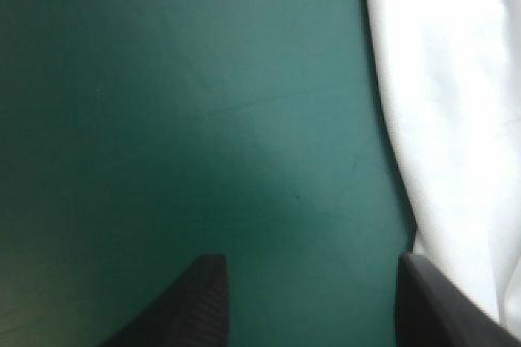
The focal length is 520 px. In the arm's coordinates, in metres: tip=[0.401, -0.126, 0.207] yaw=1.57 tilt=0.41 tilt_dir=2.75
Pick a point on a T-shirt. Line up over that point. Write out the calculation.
T-shirt: pixel (506, 106)
Going straight down, the gripper lands at: (271, 227)
Offset right in the image ≈ 0.116 m
Offset up in the image ≈ 0.055 m
Image right, in the arm's axes = (cos(yaw), sin(yaw)) = (cos(1.57), sin(1.57)) = (0.001, 1.000)
Image up, in the arm's axes = (-sin(yaw), cos(yaw)) = (-1.000, 0.001)
Move = offset right · image right + offset up · image up = 0.116 · (0.001, 1.000) + 0.055 · (-1.000, 0.001) = (-0.055, 0.116) m
New position = tip + move = (0.401, -0.126) + (-0.055, 0.116) = (0.346, -0.010) m
Length of the move = √((-0.055)² + 0.116²) = 0.128 m
Lined up before the move (within 0.02 m)? 0.128 ≥ 0.02, so no
